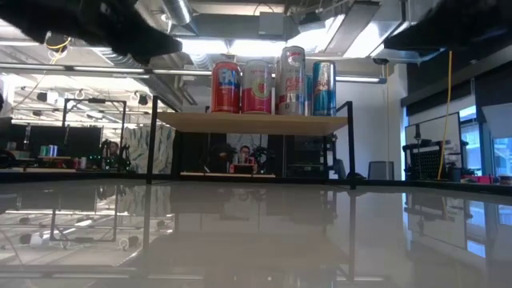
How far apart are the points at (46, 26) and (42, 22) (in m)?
0.006
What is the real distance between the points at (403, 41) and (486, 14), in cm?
8.8
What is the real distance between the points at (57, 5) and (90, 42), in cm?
5.7
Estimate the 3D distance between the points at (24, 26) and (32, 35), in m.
0.014
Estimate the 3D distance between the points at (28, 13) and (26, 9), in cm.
0.5
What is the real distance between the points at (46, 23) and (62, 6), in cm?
3.8
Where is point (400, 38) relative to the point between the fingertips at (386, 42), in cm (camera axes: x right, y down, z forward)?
1.1, 0.0, -1.4
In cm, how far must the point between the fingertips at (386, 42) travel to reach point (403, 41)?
2.1
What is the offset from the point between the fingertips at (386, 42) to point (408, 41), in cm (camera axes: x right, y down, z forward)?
2.0, 0.4, -1.7
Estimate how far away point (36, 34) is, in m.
0.374
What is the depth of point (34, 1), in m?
0.350
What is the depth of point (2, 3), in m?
0.357
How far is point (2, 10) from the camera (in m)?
0.356
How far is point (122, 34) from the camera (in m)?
0.352
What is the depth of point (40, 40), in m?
0.383
